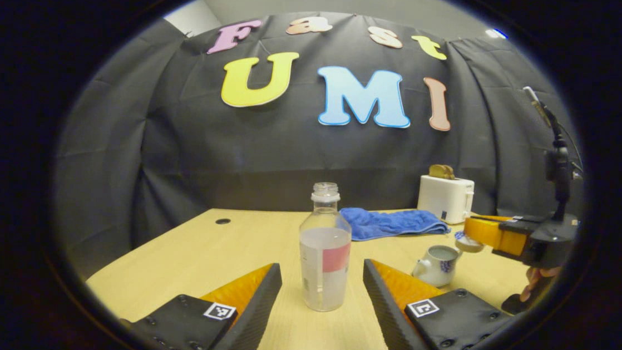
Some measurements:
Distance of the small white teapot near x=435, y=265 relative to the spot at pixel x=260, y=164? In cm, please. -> 66.6
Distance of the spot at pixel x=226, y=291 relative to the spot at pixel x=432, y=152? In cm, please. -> 86.2
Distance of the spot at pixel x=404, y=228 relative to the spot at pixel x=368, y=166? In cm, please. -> 31.2
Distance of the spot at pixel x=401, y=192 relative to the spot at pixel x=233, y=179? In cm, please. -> 71.5
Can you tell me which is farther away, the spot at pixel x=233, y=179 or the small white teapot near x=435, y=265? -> spot at pixel x=233, y=179
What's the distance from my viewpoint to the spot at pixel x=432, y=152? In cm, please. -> 66.4
